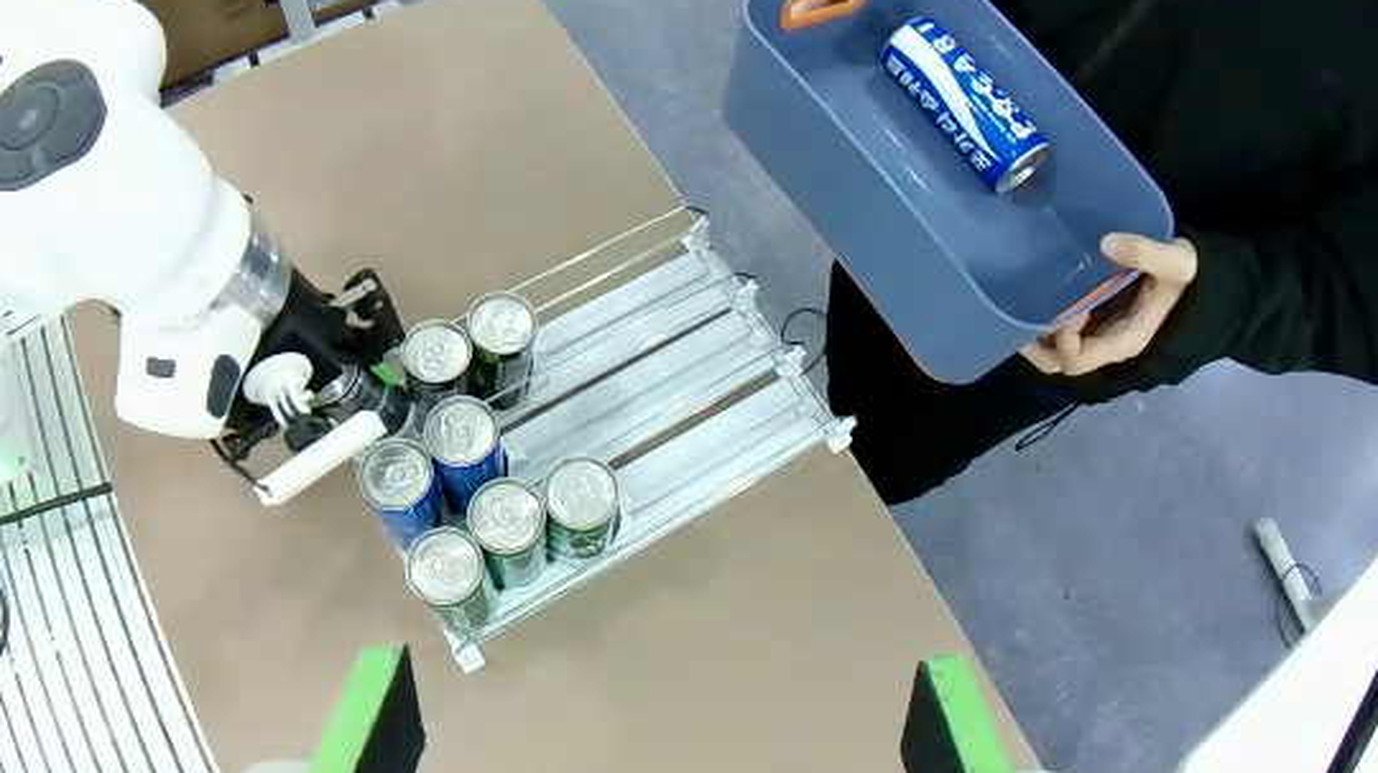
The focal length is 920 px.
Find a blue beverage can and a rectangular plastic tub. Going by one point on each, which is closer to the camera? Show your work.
Blue beverage can: pixel (463, 434), depth ≈ 61.7 cm
Rectangular plastic tub: pixel (963, 312), depth ≈ 52.3 cm
Compare the depths: 52.3 < 61.7
Answer: rectangular plastic tub
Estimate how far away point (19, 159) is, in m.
0.31
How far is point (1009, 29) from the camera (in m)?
0.57
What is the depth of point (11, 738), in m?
0.75
